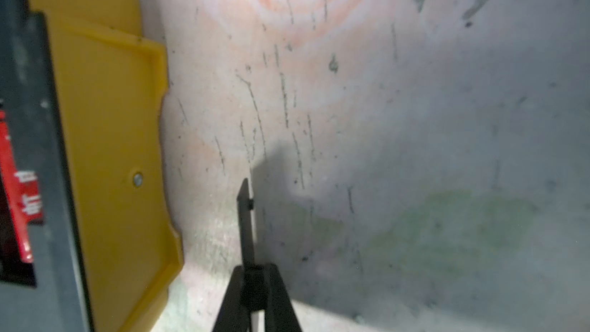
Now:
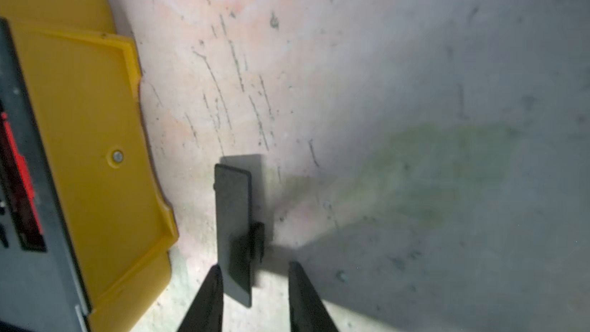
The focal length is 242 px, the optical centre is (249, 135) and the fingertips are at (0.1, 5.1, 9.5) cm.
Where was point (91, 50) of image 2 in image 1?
[121, 53]
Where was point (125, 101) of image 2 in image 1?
[148, 115]
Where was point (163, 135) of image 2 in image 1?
[183, 155]
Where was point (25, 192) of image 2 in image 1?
[8, 209]
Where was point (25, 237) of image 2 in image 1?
[1, 265]
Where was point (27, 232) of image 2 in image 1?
[3, 258]
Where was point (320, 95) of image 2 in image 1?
[368, 145]
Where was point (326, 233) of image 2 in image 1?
[349, 277]
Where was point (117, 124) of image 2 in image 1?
[143, 142]
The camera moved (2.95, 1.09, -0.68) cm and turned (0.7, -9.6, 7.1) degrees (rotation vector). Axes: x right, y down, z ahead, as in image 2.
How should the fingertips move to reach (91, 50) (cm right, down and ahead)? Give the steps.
In image 1: (121, 53)
Lens distortion: small
Without the rotation = (121, 53) rotated by (-0.7, 9.6, -7.1) degrees = (161, 75)
Shift in x = 161 - 91 = 70 px
Pixels from centre = 161 - 249 = -88 px
Depth = (focal length * move right - pixels from centre * move ahead) / shift = (242 * 2.95 - (-88) * (-0.68)) / 70 = (713.9 - 59.84) / 70 = 654.06 / 70 = 9.3 cm
Right of the camera ~ -6.1 cm
Down from the camera ~ -3.1 cm
From the fingertips = (right, down, depth) - fingertips = (-6.1, -3.1, 9.3) - (0.1, 5.1, 9.5) = (-6.2, -8.2, -0.2) cm
Between the fingers? no
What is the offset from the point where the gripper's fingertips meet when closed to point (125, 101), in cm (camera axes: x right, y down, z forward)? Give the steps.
In image 1: (148, 115)
Lens distortion: small
Without the rotation = (148, 115) rotated by (-0.7, 9.6, -7.1) degrees = (191, 128)
Shift in x = 191 - 125 = 66 px
Pixels from centre = 191 - 249 = -58 px
Depth = (focal length * move right - pixels from centre * move ahead) / shift = (242 * 2.95 - (-58) * (-0.68)) / 66 = (713.9 - 39.44) / 66 = 674.46 / 66 = 10.2 cm
Right of the camera = (x - centre x) * depth / focal length = (125 - 249) * 10.2 / 242 = -5.2 cm
Down from the camera = (y - centre y) * depth / focal length = (101 - 135) * 10.2 / 242 = -1.4 cm
From the fingertips = (right, down, depth) - fingertips = (-5.2, -1.4, 10.2) - (0.1, 5.1, 9.5) = (-5.3, -6.5, 0.7) cm
Between the fingers? no
